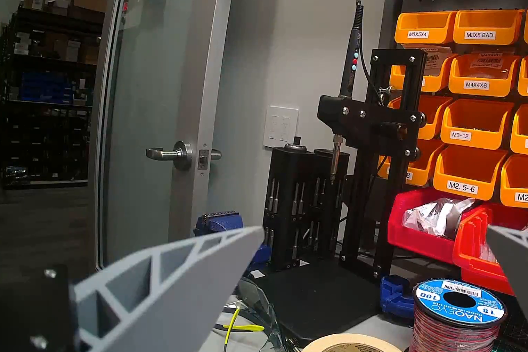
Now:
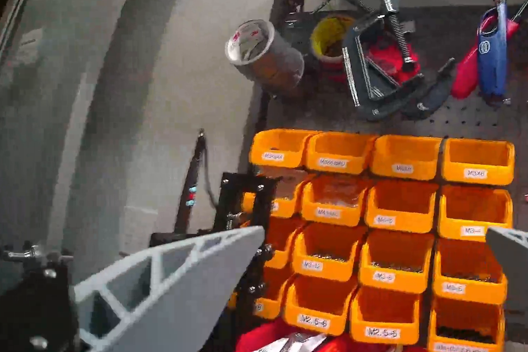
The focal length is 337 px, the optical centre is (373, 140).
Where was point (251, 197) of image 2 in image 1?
[400, 71]
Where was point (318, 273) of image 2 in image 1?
[467, 142]
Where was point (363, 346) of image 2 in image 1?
[513, 210]
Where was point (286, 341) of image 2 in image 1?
[436, 204]
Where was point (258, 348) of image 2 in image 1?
[411, 208]
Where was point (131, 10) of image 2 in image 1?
out of view
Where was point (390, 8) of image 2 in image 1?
out of view
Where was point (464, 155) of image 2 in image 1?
out of view
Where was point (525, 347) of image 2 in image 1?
out of view
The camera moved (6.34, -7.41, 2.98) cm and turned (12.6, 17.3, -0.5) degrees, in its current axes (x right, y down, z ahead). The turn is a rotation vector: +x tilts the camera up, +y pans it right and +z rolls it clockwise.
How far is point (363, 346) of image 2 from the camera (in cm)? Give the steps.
In image 1: (513, 210)
Lens distortion: too large to triangulate
Depth by eye ≈ 44.5 cm
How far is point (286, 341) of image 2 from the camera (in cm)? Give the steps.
In image 1: (436, 204)
Lens distortion: too large to triangulate
Depth by eye ≈ 43.7 cm
